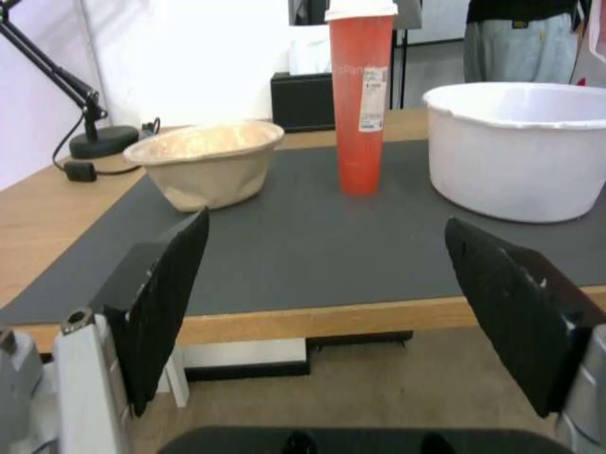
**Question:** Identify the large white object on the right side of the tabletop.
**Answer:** It is a white plastic tub or basin.

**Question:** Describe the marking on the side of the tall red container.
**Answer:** It has a white printed label stuck on its side, along with some faint pale lettering.

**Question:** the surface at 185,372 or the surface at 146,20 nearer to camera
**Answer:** surface at 146,20

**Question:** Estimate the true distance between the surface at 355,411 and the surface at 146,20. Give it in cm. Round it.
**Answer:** 110

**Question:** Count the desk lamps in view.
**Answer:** There is one desk lamp in view.

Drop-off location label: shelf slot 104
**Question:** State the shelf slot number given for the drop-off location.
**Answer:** The drop-off location is shelf slot 104.

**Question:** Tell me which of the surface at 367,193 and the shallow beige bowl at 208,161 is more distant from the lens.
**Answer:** surface at 367,193

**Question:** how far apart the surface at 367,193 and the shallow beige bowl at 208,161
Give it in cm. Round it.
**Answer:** 21

